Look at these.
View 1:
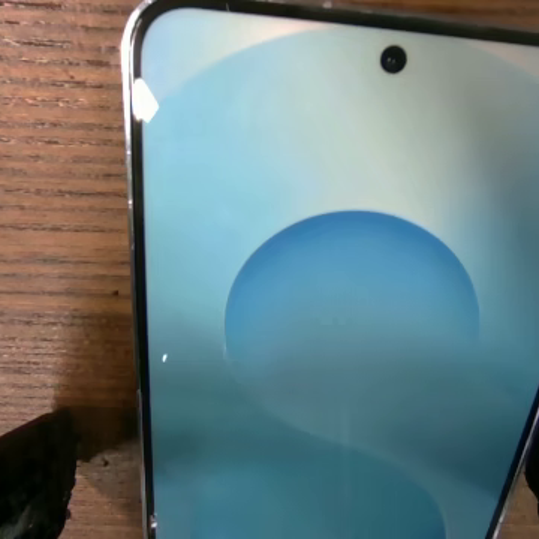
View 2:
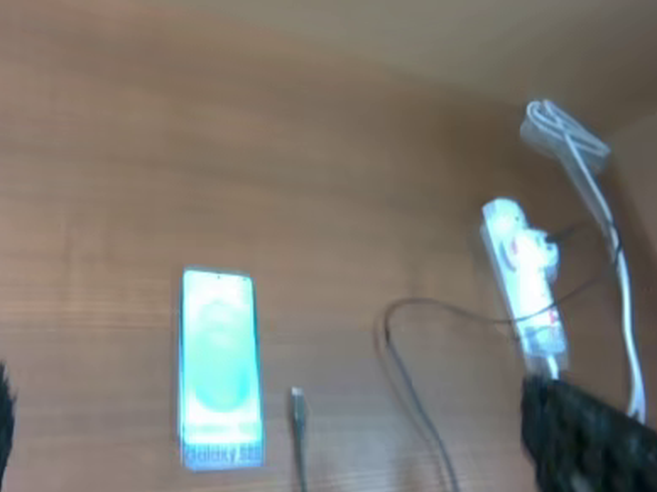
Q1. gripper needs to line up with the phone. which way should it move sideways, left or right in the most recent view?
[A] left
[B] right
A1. A

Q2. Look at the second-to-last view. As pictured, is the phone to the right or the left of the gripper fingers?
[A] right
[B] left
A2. A

